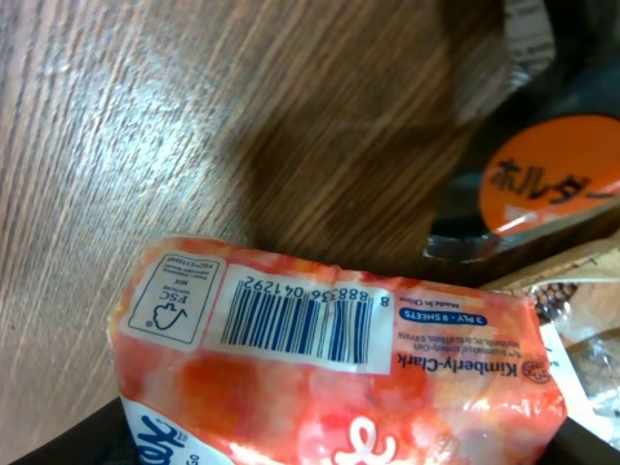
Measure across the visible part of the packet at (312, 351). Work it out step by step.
Real size ≈ 7.0 cm
Edges: (114, 351), (545, 351)
Apparent size = 545 − 114 = 431 px
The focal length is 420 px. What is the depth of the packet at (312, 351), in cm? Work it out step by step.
Depth = focal length × real size / apparent size = 420 × 7.0 / 431 = 6.8 cm
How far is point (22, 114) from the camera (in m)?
0.087
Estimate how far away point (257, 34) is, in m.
0.077
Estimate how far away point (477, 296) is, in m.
0.077
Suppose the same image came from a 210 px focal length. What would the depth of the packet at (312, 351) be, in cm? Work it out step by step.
Depth = focal length × real size / apparent size = 210 × 7.0 / 431 = 3.4 cm
